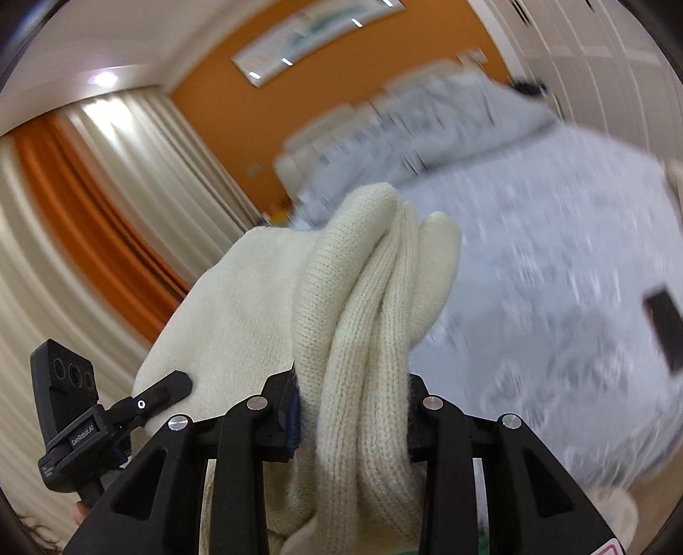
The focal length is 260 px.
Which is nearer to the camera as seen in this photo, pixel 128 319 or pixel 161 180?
pixel 128 319

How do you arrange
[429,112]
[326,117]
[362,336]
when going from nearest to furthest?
[362,336] < [429,112] < [326,117]

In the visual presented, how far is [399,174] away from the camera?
1.11 m

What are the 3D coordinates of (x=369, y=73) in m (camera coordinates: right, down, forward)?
(0.213, -1.568, 1.598)

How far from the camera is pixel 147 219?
135.4 cm

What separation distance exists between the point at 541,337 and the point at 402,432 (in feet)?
1.36

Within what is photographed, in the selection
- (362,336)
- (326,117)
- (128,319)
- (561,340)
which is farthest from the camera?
(326,117)

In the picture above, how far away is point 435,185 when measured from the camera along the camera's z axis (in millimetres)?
968

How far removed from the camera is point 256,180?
2.30 meters

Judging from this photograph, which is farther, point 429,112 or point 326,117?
point 326,117

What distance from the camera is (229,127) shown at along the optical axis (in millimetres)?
1963

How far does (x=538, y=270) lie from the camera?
16.96 inches

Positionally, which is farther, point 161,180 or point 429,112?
point 161,180

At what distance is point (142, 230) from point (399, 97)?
185.6 cm

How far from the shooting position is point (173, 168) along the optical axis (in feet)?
5.35

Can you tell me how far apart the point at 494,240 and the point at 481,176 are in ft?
1.29

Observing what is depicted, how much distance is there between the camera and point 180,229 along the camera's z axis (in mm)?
1573

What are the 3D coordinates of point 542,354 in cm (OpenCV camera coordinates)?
(31.7, 11.7, 32.0)

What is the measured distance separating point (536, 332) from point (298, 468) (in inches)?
17.29

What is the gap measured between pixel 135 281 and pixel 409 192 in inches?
59.23

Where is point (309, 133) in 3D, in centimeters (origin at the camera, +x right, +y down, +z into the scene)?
(-24.5, -110.4, 182.5)

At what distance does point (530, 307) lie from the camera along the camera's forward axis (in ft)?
1.28

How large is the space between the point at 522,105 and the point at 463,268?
1.09 metres
